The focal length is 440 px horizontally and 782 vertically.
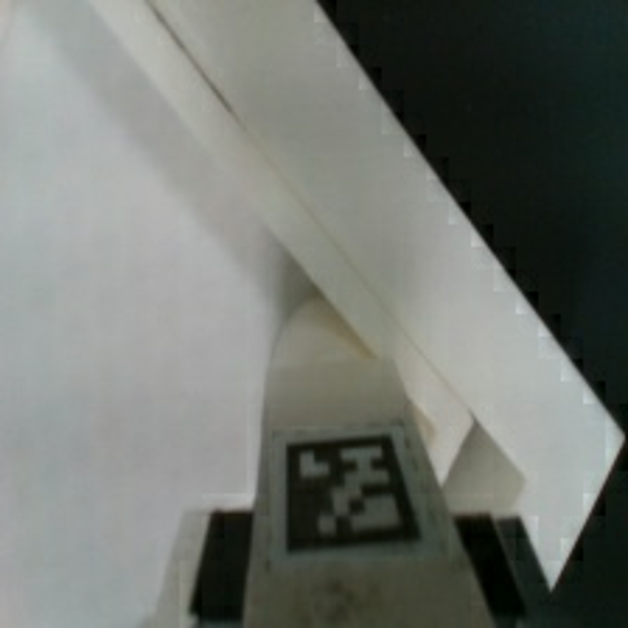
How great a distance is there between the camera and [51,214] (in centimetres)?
12.0

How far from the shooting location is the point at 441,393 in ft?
0.35

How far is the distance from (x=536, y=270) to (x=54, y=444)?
5.80 inches

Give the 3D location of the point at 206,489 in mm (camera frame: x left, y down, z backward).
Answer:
(35, 31, -138)

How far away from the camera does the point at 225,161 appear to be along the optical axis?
0.10 metres

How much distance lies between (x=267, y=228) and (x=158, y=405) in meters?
0.04

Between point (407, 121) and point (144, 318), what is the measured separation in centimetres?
8.1

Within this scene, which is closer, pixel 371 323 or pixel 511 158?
pixel 371 323

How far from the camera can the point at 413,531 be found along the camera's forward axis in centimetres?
6.3

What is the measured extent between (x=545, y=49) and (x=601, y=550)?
0.330 feet

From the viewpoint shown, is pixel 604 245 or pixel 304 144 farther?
pixel 604 245

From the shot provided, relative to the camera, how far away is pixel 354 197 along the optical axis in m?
0.10

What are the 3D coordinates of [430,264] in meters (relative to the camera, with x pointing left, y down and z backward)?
(-0.026, -0.006, -0.102)

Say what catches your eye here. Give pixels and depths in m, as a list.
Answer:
- tagged leg [346,478]: 0.070 m

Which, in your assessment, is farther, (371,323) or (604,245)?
(604,245)

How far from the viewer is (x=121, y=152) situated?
119mm

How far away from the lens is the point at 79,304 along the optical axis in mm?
125

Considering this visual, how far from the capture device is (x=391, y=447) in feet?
0.25
